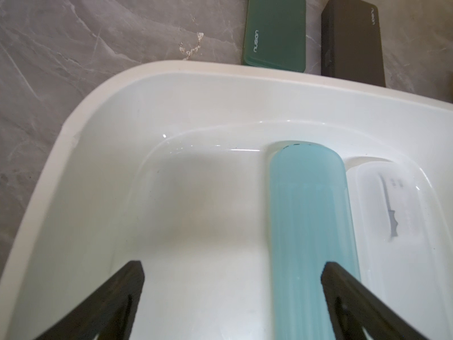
### which way to nudge the arm for the dark green case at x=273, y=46, left or right
right

### From the fingertips, how far forward (along the gripper axis) is the dark green case (inches)? Round it. Digits only.
7

